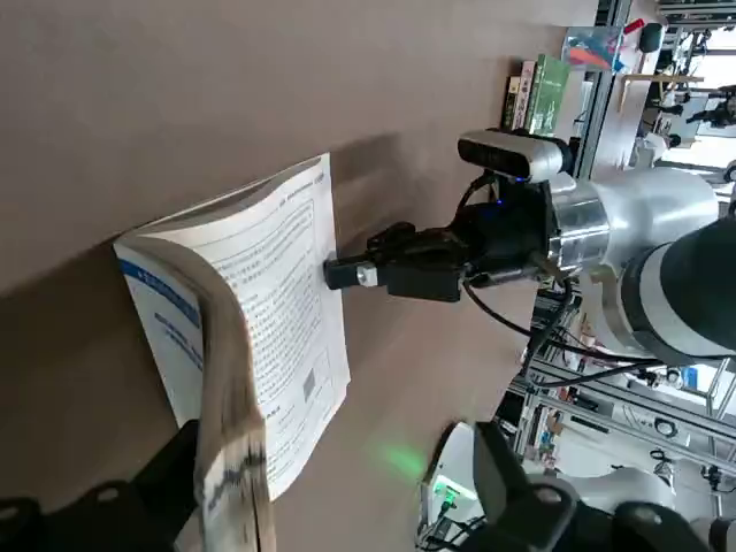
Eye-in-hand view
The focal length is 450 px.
> Tell me which of the spot at pixel (484, 316) and the spot at pixel (396, 73) sits nearer to the lens.
[A] the spot at pixel (484, 316)
[B] the spot at pixel (396, 73)
B
> Please compare the spot at pixel (179, 37) and the spot at pixel (323, 319) and say which is nearer to the camera.
[A] the spot at pixel (323, 319)
[B] the spot at pixel (179, 37)
B
> From the camera, how far is the spot at pixel (331, 308)?
[A] 732 mm
[B] 213 mm
[C] 395 mm
[D] 115 mm
C
